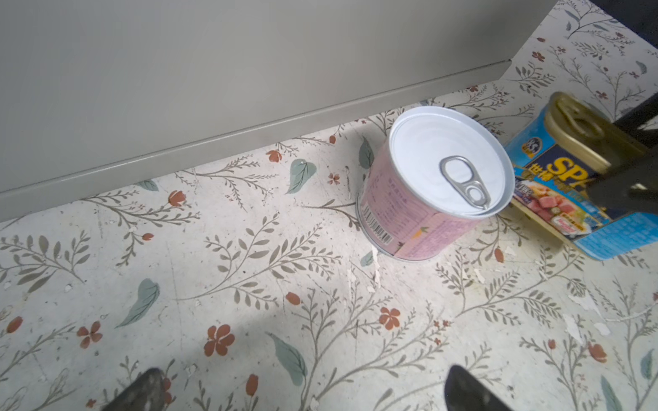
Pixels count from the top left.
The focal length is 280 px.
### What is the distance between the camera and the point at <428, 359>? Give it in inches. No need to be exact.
roughly 7 inches

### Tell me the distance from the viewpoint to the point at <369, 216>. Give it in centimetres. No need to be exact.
roughly 20 centimetres

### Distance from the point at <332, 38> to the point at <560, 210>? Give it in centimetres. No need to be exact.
roughly 18 centimetres

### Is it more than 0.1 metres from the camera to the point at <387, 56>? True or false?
true

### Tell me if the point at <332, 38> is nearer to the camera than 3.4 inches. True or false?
false

